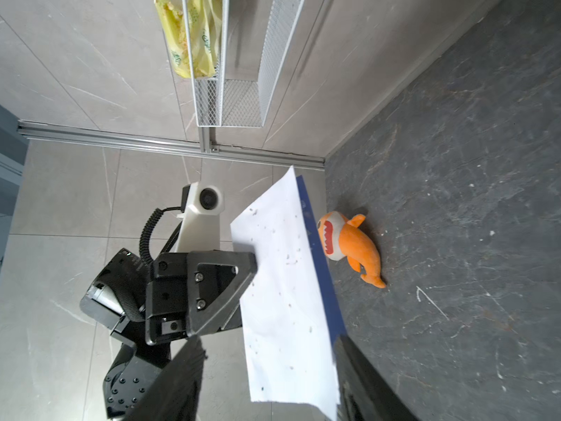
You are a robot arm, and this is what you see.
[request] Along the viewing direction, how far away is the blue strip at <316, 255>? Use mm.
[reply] 133 millimeters.
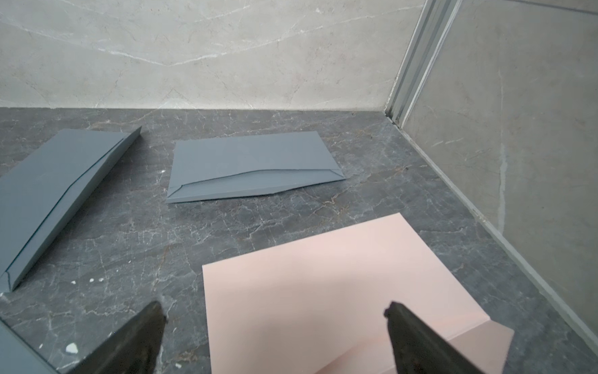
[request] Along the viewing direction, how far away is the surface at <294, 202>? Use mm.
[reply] 262 millimeters.
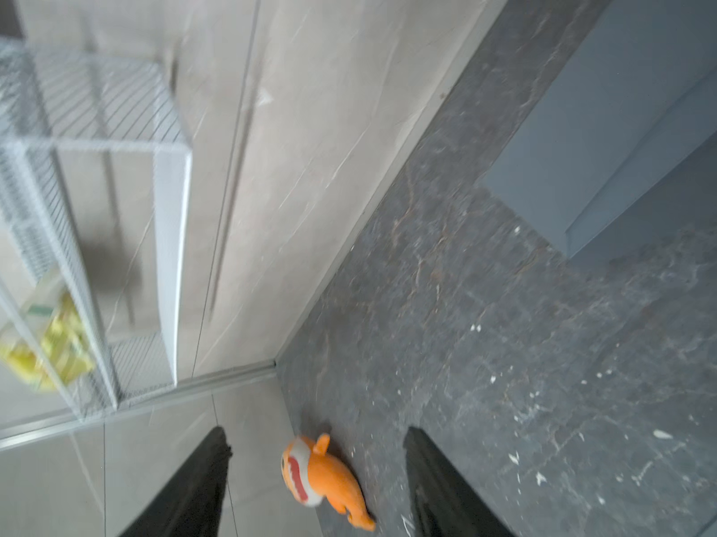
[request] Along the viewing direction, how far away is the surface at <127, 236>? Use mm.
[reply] 343 millimeters.
